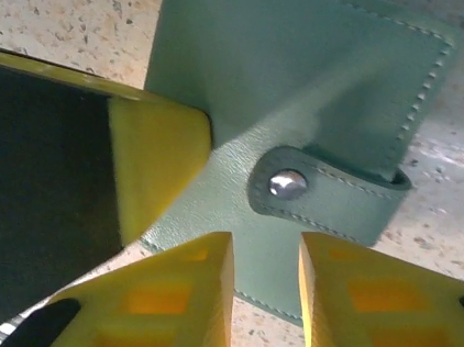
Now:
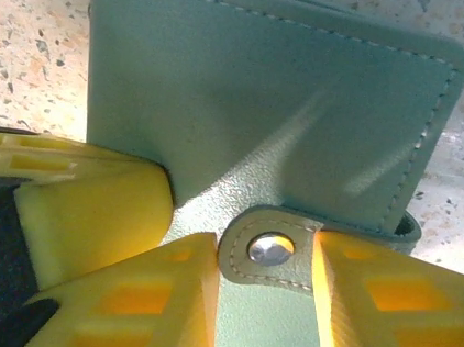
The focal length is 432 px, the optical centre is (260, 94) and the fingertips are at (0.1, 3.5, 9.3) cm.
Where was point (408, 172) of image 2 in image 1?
[405, 129]
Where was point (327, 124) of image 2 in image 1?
[343, 82]
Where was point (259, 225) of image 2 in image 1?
[281, 162]
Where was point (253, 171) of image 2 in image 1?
[280, 118]
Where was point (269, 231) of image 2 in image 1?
[289, 168]
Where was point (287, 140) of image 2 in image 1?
[310, 93]
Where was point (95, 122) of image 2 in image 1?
[154, 71]
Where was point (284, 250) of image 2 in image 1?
[298, 186]
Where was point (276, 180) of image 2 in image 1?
[298, 127]
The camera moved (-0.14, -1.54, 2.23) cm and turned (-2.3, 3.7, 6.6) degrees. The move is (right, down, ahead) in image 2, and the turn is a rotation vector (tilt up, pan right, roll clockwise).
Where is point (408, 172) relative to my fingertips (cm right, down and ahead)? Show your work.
Same point in image 1: (405, 129)
Lens distortion: small
Without the rotation = (405, 129) rotated by (2.3, -3.7, -6.6) degrees = (376, 96)
Disparity in y = 96 - 172 = -76 px
Pixels from centre = 96 - 94 = 2 px
Depth = (focal length * move down - pixels from centre * move ahead) / disparity = (432 * (-1.54) - 2 * 2.23) / (-76) = (-665.28 - 4.46) / (-76) = -669.74 / (-76) = 8.8 cm
Right of the camera = (x - centre x) * depth / focal length = (408 - 260) * 8.8 / 432 = 3.0 cm
Down from the camera = (y - centre y) * depth / focal length = (172 - 94) * 8.8 / 432 = 1.6 cm
From the fingertips = (right, down, depth) - fingertips = (3.0, 1.6, 8.8) - (0.1, 3.5, 9.3) = (2.9, -1.9, -0.5) cm
Would the fingertips close on that exact spot? no
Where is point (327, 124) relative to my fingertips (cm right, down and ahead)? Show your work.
Same point in image 1: (343, 82)
Lens distortion: small
Without the rotation = (343, 82) rotated by (2.3, -3.7, -6.6) degrees = (312, 57)
Disparity in y = 57 - 124 = -67 px
Pixels from centre = 57 - 94 = -37 px
Depth = (focal length * move down - pixels from centre * move ahead) / disparity = (432 * (-1.54) - (-37) * 2.23) / (-67) = (-665.28 - (-82.51)) / (-67) = -582.77 / (-67) = 8.7 cm
Right of the camera = (x - centre x) * depth / focal length = (327 - 260) * 8.7 / 432 = 1.3 cm
Down from the camera = (y - centre y) * depth / focal length = (124 - 94) * 8.7 / 432 = 0.6 cm
From the fingertips = (right, down, depth) - fingertips = (1.3, 0.6, 8.7) - (0.1, 3.5, 9.3) = (1.2, -2.9, -0.6) cm
Would the fingertips close on that exact spot? no
